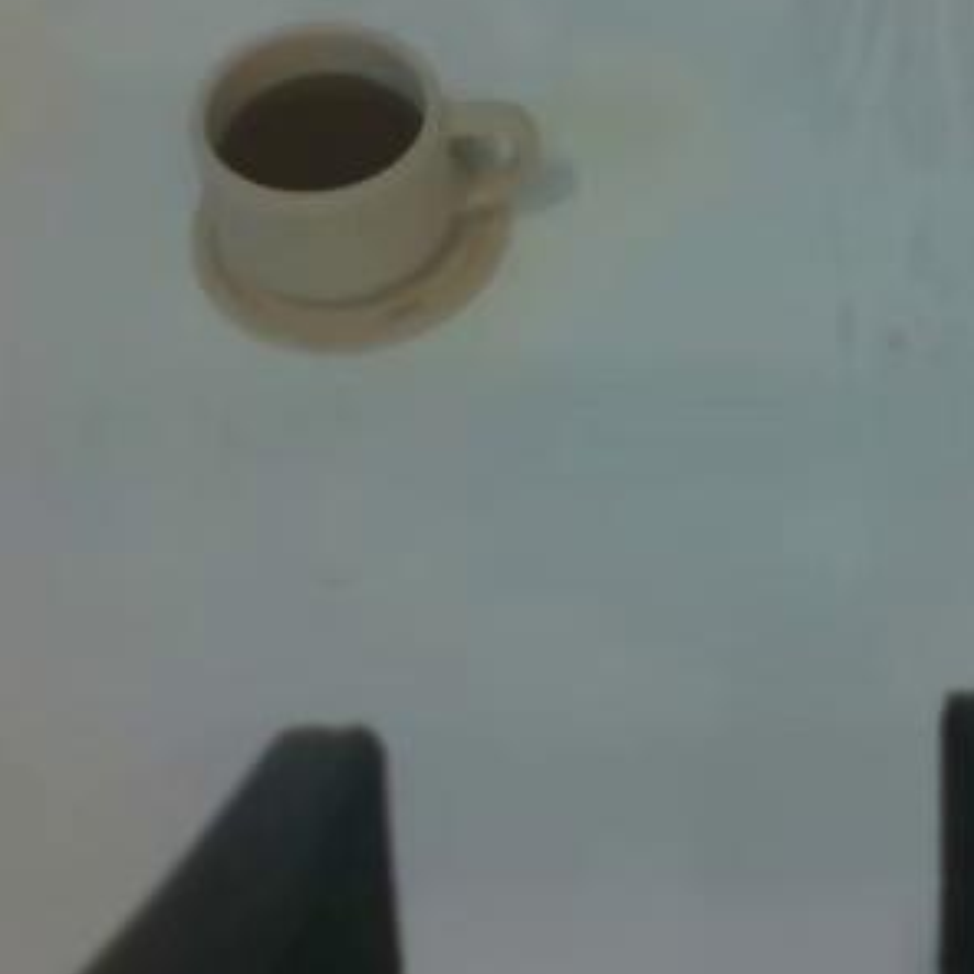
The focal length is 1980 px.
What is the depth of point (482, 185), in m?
0.470
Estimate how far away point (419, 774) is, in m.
0.394
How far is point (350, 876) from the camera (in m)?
0.101
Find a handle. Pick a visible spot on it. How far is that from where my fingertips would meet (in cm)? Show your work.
Where the fingertips would meet: at (643, 809), depth ≈ 12.0 cm
Handle: at (475, 123), depth ≈ 46.0 cm
Forward = object depth - fingertip depth = 46.0 - 12.0 = 34.0 cm
Right of the fingertips ≈ -2.6 cm
Down from the fingertips ≈ -7.2 cm
Distance = sqrt(forward^2 + right^2 + down^2) = sqrt(34.0^2 + (-2.6)^2 + (-7.2)^2) = 34.9 cm
